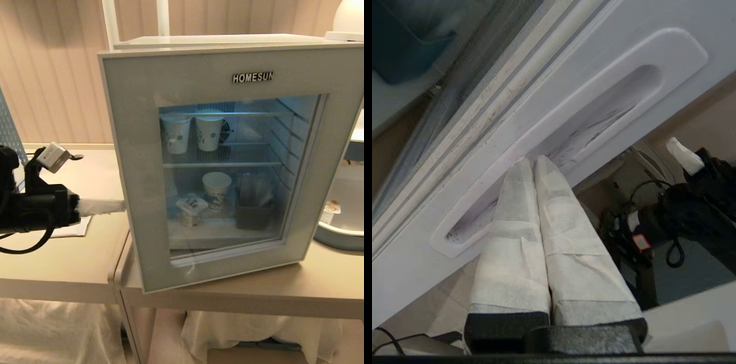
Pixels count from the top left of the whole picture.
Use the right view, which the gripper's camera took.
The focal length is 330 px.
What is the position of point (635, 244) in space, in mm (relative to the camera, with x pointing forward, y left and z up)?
(656, -153, -120)

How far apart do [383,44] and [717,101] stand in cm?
130.4

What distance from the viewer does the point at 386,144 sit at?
0.40 m

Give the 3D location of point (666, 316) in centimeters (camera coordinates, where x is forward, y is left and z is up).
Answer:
(43.9, -14.0, -17.2)

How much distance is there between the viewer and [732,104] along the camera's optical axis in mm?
1336

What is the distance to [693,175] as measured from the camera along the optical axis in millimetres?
579

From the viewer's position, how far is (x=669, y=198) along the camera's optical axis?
2.068 ft

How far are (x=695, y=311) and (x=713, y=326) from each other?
0.093 feet

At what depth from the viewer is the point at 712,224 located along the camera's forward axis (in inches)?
23.73

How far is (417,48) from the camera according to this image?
327 millimetres

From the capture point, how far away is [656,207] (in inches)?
25.45

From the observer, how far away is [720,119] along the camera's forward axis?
1.36 metres

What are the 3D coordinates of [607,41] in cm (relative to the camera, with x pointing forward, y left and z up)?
(12.6, -1.9, 5.2)

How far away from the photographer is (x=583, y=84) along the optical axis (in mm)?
133

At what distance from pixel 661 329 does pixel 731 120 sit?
3.753 ft
